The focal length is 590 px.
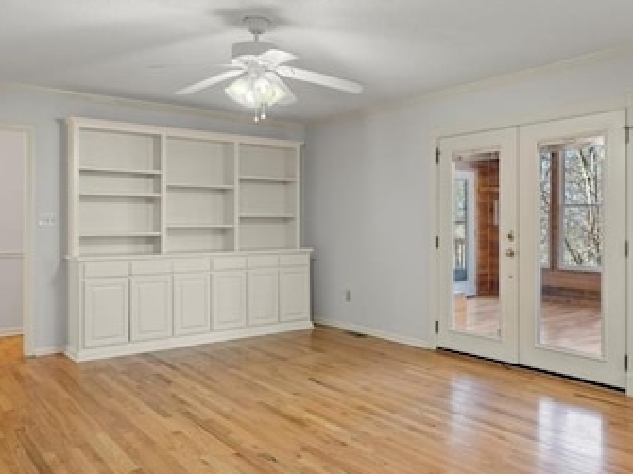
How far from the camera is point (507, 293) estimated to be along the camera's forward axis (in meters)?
4.87

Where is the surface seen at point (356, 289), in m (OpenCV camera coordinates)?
(0.46, 0.58, 6.50)

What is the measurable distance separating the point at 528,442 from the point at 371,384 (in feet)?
4.76

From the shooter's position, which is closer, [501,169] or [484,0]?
[484,0]

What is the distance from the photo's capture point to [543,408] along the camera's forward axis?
376 centimetres

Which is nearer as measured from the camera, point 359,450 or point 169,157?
point 359,450

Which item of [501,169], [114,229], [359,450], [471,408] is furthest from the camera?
[114,229]

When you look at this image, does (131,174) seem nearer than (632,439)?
No

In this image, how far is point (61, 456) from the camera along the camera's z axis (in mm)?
3221

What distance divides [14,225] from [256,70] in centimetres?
438

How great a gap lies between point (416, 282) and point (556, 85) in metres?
2.26

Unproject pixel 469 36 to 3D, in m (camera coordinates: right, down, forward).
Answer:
(1.03, -1.34, 3.79)

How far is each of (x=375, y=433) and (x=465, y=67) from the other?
286 centimetres

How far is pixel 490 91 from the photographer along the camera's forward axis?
16.3 feet

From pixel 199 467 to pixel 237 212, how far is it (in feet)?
12.3

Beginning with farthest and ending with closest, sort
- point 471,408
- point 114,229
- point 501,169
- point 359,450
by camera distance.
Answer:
point 114,229 > point 501,169 > point 471,408 > point 359,450

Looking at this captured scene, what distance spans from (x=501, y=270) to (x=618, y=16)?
7.45 feet

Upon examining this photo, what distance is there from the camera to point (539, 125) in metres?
4.55

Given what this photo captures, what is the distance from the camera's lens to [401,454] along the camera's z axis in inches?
122

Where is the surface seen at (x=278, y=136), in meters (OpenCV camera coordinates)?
(-0.43, -1.21, 7.11)

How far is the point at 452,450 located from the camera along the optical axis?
3.13 metres

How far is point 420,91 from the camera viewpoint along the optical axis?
5.41 m

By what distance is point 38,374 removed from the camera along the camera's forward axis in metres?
4.95
